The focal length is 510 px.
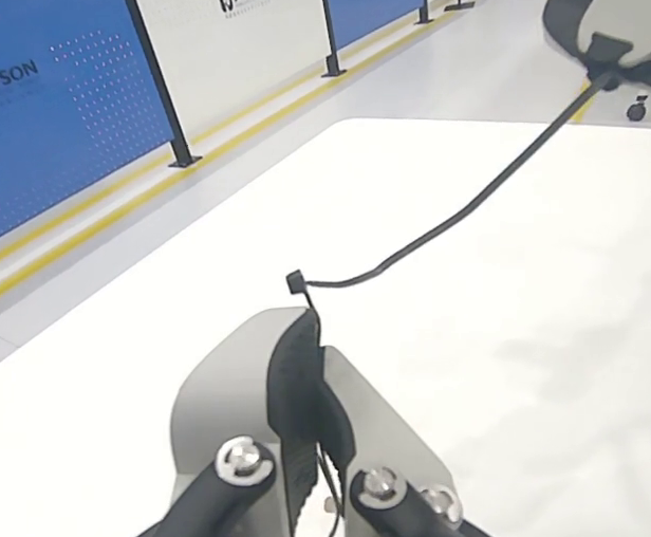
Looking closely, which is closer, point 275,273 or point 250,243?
point 275,273

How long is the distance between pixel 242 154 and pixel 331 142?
6.420 feet

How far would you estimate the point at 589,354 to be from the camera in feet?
1.095

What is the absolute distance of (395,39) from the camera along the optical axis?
4013mm

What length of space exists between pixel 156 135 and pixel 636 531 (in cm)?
251.2

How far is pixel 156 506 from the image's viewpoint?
288 millimetres

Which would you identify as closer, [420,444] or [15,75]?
[420,444]

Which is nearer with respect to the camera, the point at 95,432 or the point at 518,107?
the point at 95,432

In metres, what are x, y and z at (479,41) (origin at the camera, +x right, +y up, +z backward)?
(0.988, 1.450, -3.524)

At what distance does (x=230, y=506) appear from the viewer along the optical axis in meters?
0.076

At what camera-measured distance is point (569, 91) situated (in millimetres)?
2491

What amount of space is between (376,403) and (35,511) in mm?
306

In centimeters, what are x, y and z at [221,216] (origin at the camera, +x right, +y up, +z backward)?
(-12.1, 6.0, -60.2)

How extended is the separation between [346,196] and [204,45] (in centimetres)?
234.5

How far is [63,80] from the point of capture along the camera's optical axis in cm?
204.5

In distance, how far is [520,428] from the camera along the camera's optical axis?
0.965 feet

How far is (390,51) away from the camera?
3825mm

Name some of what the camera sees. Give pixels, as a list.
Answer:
- zip tie (465,208)
